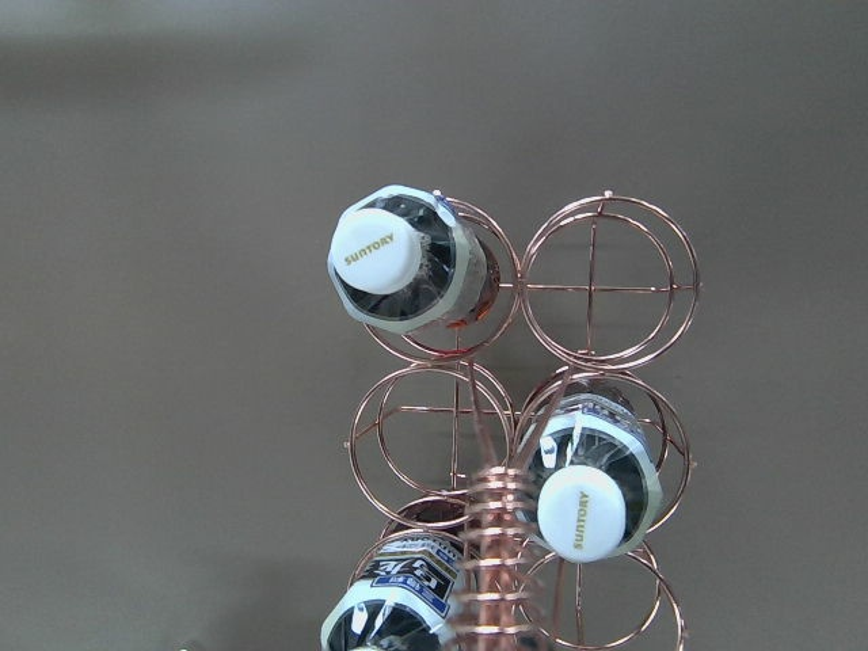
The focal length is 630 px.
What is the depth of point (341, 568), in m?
0.487
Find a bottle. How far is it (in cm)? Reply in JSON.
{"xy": [411, 267], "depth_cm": 26.7}
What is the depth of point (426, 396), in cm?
47.3
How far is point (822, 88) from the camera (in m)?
0.432
